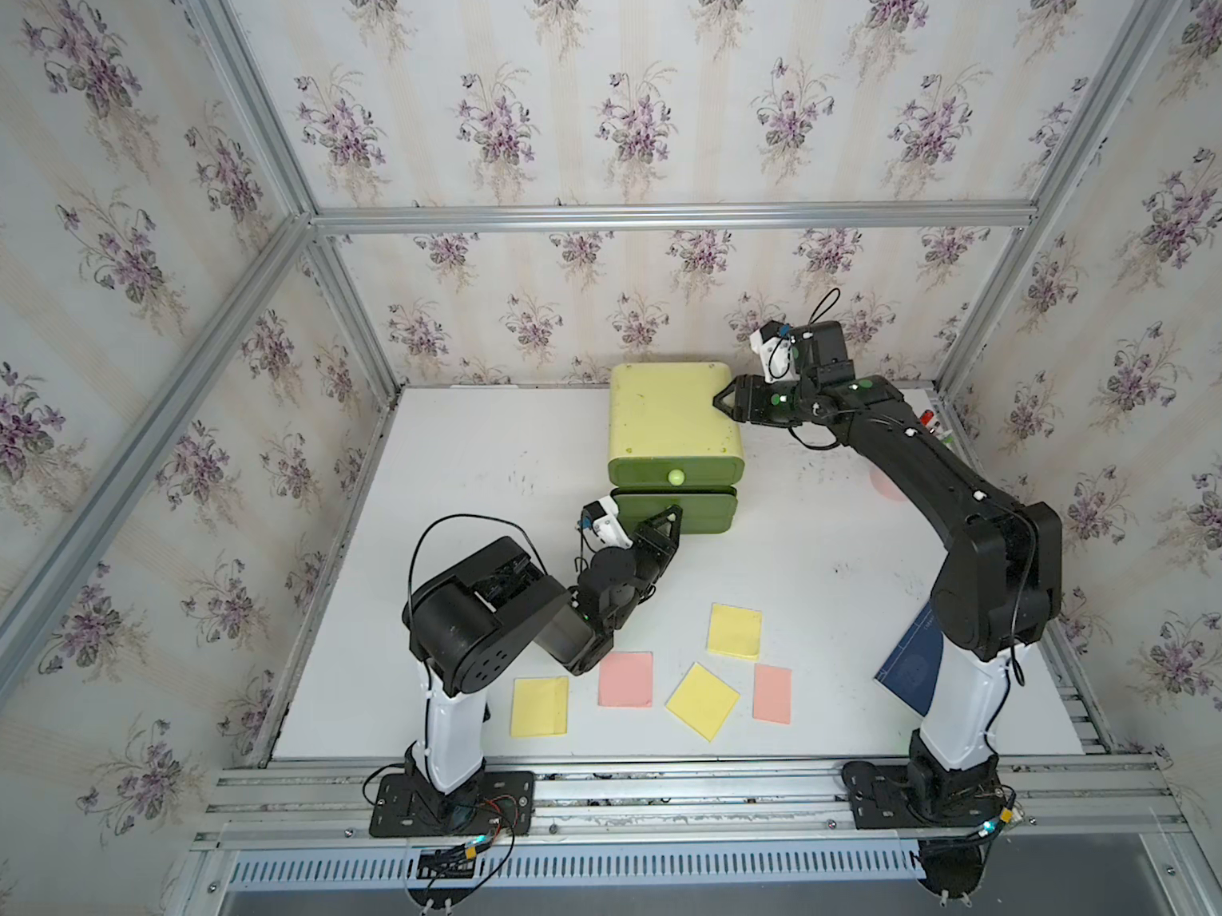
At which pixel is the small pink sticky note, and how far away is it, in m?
(772, 691), 0.851 m
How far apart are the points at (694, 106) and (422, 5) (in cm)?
38.6
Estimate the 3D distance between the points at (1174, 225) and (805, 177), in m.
0.495
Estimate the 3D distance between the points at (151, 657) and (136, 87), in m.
0.650
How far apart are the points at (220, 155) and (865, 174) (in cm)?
94.3
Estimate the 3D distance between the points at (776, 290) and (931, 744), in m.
0.781
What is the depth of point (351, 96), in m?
0.838
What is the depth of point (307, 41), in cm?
78.6
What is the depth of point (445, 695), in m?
0.514
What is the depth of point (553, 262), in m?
1.057
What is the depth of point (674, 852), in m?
0.722
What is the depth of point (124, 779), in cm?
64.0
